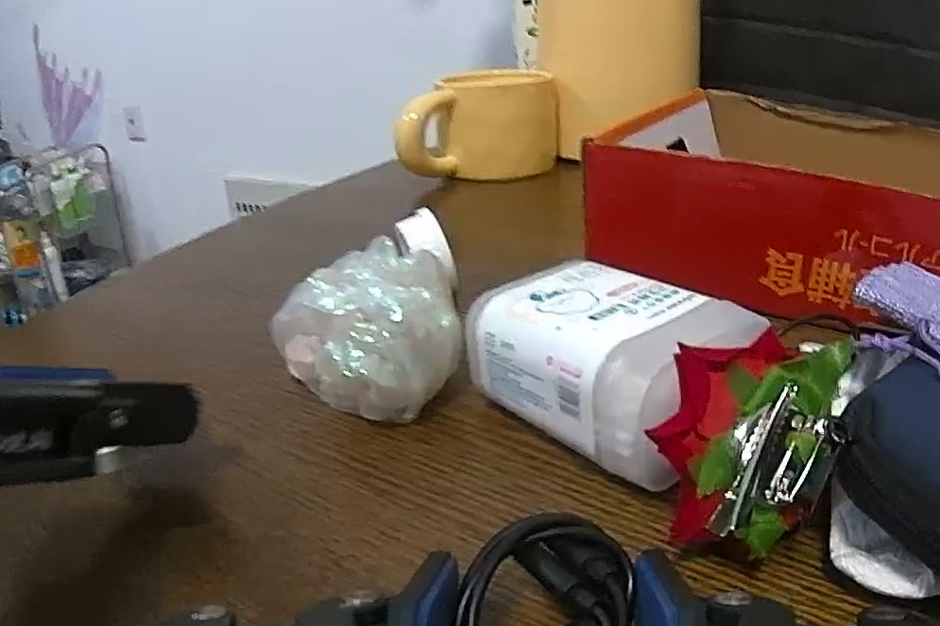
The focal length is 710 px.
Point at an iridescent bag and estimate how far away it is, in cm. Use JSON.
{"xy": [366, 335], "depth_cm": 22.3}
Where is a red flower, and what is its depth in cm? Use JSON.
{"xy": [716, 437], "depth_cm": 16.6}
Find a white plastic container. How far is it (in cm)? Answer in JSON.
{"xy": [593, 363], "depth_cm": 19.5}
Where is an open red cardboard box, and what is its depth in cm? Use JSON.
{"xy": [828, 248], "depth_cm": 27.7}
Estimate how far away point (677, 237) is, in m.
0.308
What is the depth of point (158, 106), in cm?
127.8
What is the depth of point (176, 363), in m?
0.287
